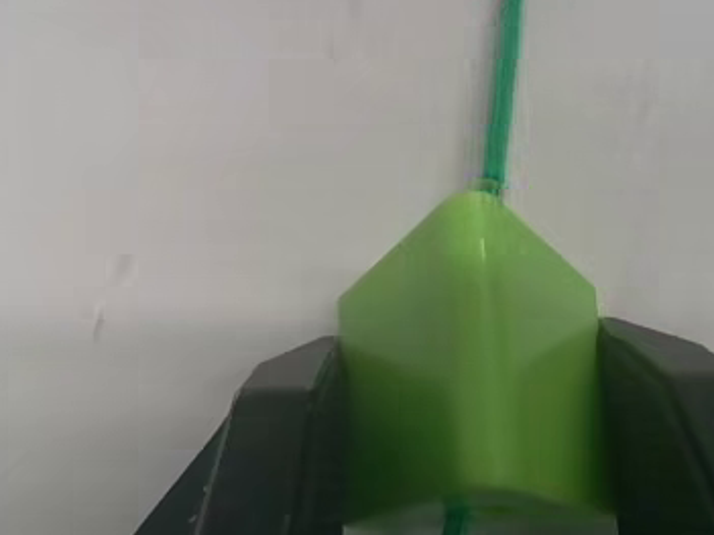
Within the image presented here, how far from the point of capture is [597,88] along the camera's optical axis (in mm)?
117

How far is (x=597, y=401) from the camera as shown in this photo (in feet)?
0.287

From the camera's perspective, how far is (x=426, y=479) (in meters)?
0.080

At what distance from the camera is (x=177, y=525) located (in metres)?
0.066

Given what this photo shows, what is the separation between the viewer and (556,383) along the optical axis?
84 mm

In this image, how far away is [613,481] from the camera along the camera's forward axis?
84 millimetres

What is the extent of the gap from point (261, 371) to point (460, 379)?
0.020 m

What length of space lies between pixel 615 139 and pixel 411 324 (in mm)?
47

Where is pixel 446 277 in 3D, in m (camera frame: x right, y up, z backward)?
(0.010, -0.001, -0.086)

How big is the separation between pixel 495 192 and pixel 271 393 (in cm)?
5.2

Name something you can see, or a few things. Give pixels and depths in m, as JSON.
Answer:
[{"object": "light green block", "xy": [472, 389], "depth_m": 0.079}]

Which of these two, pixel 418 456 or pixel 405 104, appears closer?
pixel 418 456

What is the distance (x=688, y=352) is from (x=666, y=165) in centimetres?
4.0

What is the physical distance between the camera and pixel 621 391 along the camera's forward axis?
82 millimetres

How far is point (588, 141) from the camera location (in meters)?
0.115

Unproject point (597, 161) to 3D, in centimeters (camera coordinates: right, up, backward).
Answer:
(3.4, 1.5, -11.4)

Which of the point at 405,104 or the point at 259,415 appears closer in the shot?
the point at 259,415

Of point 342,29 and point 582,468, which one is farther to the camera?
point 342,29
